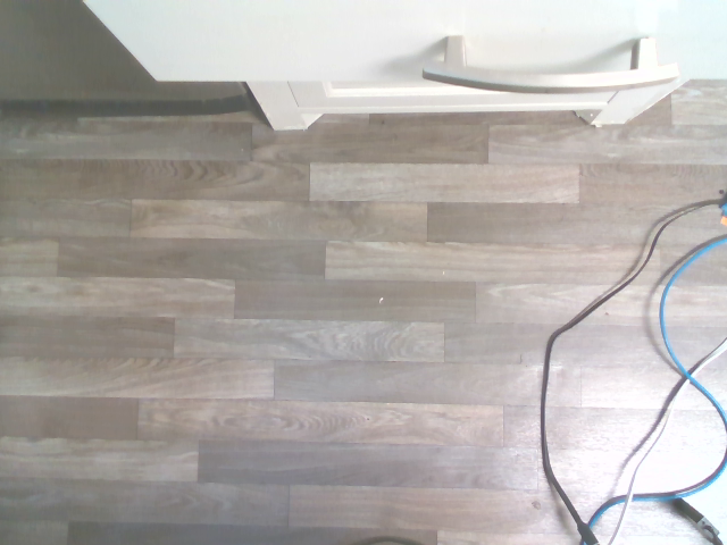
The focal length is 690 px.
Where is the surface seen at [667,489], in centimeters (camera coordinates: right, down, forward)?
(48.4, 34.2, 110.8)

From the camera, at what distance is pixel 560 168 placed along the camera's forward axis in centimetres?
114.3

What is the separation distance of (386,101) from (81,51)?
16.78 inches

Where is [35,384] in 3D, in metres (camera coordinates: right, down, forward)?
(-0.541, 0.179, 1.145)

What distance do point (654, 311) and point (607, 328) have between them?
0.081m

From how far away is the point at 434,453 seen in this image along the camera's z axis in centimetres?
112.1

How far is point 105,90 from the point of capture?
1.027 meters

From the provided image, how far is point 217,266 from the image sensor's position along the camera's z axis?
1149 mm

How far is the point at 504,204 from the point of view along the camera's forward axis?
114.2 centimetres

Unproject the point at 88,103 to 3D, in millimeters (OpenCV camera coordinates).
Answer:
(-436, -273, 1097)

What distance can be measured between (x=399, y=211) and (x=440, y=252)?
9.6cm

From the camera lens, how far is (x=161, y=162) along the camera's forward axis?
1.161m

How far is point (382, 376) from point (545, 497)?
0.325m

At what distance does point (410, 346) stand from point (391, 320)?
5.3 cm

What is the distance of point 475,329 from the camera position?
113.1 cm

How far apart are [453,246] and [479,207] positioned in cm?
7.9

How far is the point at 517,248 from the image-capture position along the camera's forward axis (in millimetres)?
1137

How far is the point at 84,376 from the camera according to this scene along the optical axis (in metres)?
1.144
